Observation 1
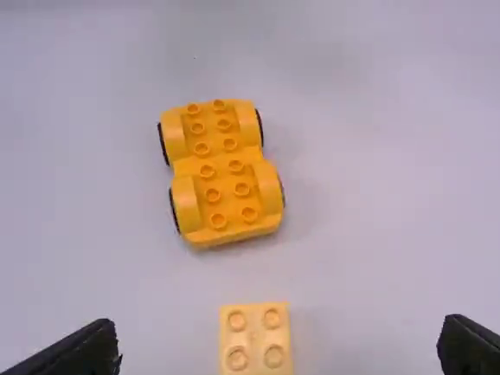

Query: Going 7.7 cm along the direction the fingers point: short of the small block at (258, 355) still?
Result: no
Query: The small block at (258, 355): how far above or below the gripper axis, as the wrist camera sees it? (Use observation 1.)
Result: down 4.6 cm
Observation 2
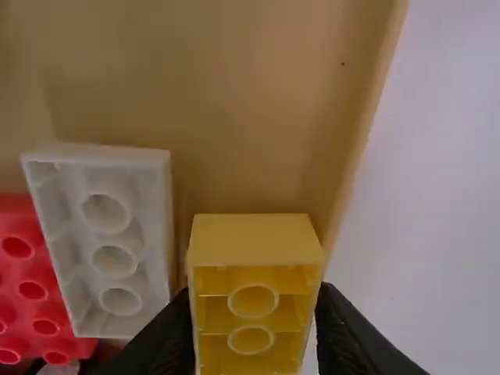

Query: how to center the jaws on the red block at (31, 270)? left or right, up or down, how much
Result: left 6.5 cm, up 1.4 cm
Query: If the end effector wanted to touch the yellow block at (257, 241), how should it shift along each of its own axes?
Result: left 0.0 cm, up 3.0 cm, back 1.0 cm
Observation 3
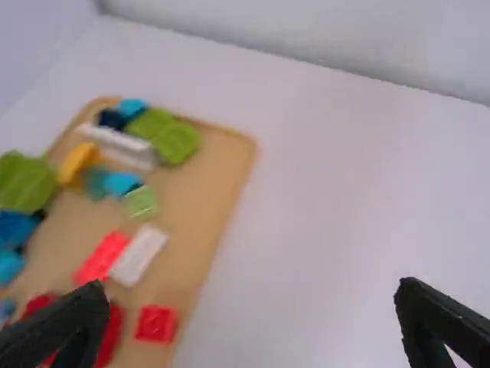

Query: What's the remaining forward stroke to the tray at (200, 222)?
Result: 23.3 cm
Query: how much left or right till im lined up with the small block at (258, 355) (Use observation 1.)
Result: left 0.9 cm
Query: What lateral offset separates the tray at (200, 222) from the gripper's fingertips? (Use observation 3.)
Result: left 6.1 cm
